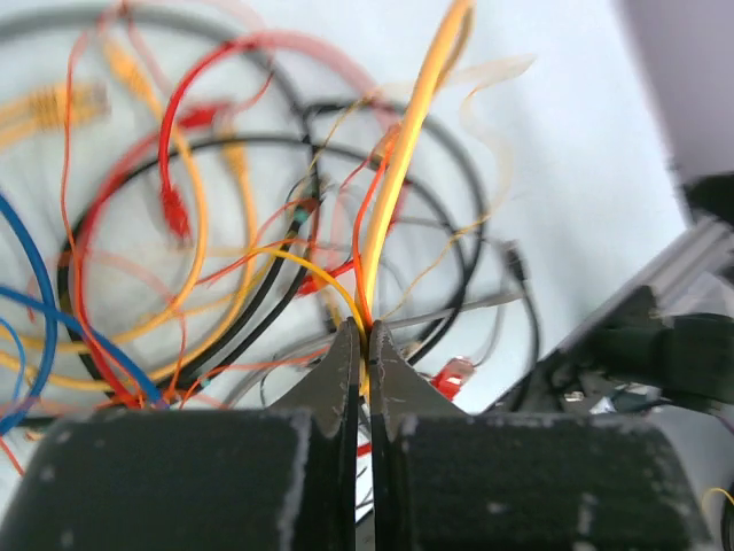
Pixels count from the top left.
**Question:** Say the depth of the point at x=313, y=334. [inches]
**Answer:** The camera is 13.9 inches from the point at x=313, y=334.

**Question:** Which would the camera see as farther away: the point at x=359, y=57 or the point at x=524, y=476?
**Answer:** the point at x=359, y=57

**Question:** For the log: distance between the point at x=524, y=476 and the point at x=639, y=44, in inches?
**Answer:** Somewhere around 29.2 inches.

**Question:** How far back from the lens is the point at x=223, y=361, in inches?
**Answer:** 12.5 inches from the camera.

